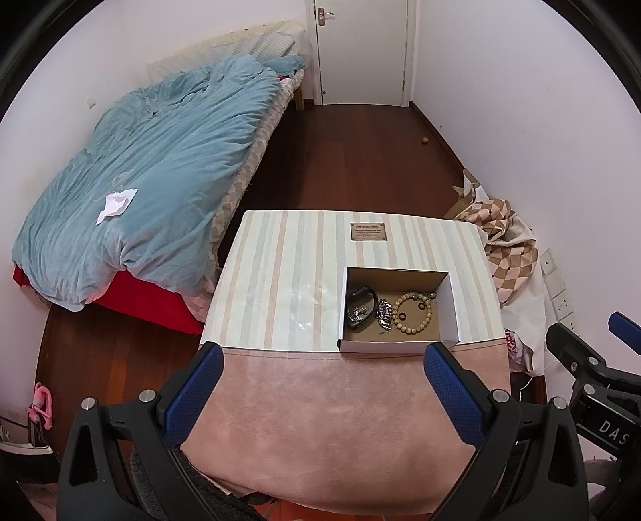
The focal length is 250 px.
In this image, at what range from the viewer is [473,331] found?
14.97 inches

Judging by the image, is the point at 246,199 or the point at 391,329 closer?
the point at 391,329

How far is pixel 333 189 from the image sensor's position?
4.185 feet

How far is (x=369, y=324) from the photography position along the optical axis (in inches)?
15.95

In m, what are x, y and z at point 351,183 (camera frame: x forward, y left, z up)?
(1.298, -0.164, 0.492)

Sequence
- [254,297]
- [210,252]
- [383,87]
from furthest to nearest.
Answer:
1. [383,87]
2. [210,252]
3. [254,297]

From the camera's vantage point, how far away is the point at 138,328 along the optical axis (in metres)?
0.883

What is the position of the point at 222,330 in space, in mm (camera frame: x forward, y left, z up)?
(412, 182, -106)

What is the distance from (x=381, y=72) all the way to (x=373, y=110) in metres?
0.416

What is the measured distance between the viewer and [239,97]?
2.532 feet

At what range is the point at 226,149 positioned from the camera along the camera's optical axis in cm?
57.8

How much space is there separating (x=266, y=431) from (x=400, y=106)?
2.669 m

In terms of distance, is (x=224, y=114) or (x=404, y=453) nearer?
(x=404, y=453)

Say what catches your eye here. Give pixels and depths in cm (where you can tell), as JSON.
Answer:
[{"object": "wooden bead bracelet", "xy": [413, 315]}, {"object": "brown label plate", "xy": [369, 231], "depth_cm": 51.4}, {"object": "open white cardboard box", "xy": [451, 311], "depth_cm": 34.8}, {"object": "small table", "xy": [289, 289], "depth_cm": 45.1}, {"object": "blue quilt", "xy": [160, 176], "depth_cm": 43.9}, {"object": "silver chain", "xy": [385, 315]}]

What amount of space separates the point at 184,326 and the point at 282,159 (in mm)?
1221

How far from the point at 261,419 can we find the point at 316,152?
5.086 ft

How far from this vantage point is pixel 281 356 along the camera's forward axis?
15.15 inches

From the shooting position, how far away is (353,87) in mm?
1841
